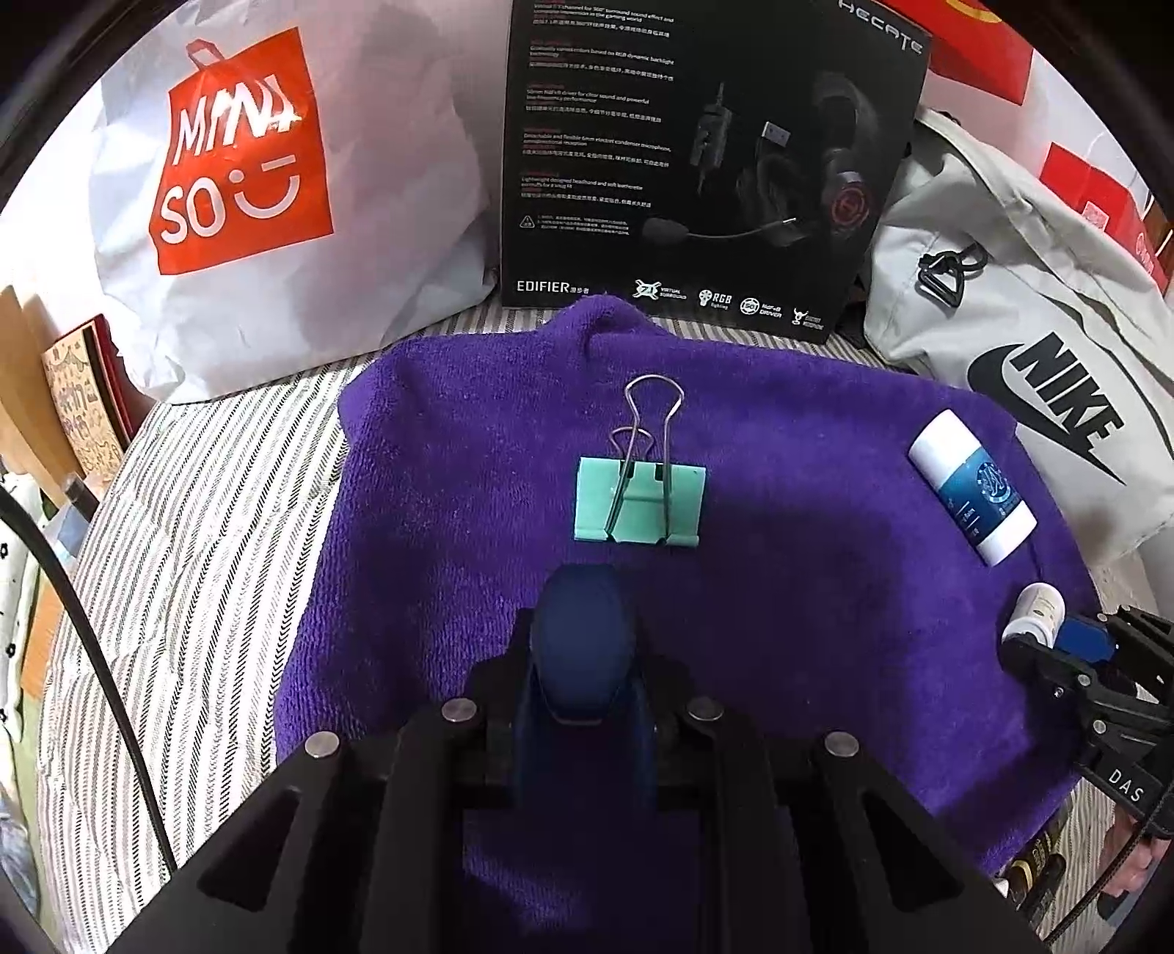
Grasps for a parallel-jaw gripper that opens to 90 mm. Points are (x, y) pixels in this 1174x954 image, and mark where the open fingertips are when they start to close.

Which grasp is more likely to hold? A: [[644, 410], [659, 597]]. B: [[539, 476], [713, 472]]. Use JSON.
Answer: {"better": "B", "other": "blocked"}

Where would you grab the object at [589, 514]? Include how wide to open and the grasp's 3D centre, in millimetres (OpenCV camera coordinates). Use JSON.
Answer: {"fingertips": [[522, 474], [747, 520]], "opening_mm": 79, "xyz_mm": [19, -4, 149]}

